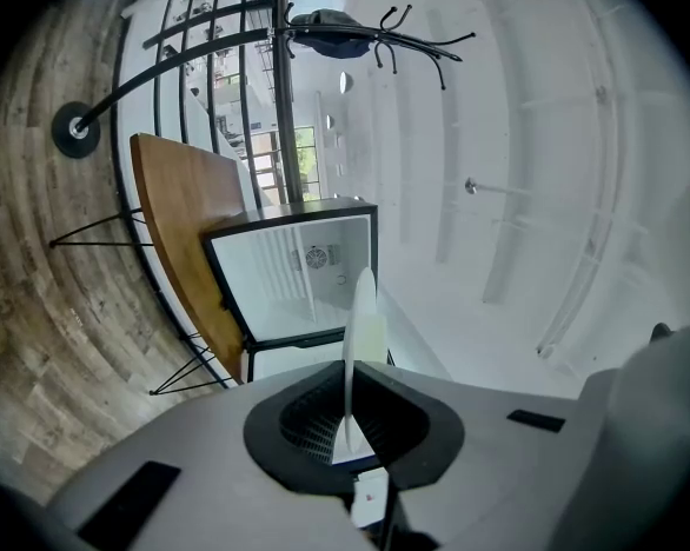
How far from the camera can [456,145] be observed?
267.2 cm

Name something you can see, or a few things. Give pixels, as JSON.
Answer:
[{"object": "coat stand", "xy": [370, 35]}, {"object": "plate", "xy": [362, 324]}, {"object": "open white fridge", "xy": [304, 271]}]

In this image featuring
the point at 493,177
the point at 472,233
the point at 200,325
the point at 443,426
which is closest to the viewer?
the point at 443,426

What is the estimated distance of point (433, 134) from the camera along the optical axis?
3.06m

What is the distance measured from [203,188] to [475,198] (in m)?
3.78

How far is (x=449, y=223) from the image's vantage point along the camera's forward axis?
3.45m

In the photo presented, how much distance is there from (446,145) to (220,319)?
4453 millimetres

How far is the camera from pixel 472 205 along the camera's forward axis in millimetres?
2764

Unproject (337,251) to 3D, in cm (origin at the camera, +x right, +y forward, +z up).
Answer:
(-3.5, 80.5, 11.1)

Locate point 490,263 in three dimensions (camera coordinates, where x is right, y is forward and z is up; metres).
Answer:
(2.588, 2.645, 0.226)

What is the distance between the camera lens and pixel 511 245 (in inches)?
85.80

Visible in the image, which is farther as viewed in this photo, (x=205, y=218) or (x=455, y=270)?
(x=455, y=270)

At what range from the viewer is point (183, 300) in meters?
0.39

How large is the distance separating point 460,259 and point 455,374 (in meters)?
2.30

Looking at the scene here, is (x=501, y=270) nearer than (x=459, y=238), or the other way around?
(x=501, y=270)

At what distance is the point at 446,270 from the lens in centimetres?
380.6

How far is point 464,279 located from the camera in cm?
332.3

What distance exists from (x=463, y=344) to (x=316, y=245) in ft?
9.86
